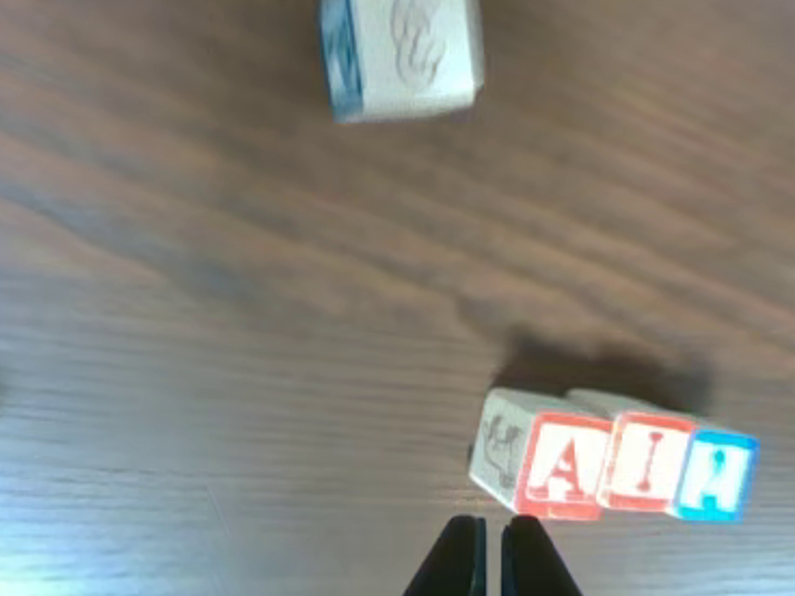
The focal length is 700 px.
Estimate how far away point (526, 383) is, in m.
0.233
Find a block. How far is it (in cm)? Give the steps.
Pixel: (400, 3)
Opposite edges: (323, 40), (481, 28)
Apparent span = sqrt((481 - 323)**2 + (40 - 28)**2) = 158 px
Physical span ~ 4.1 cm
Distance = focal length * physical span / apparent span = 700 * 4.1 / 158 = 18.2 cm
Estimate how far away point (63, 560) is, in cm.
17.6
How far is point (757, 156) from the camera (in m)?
0.269
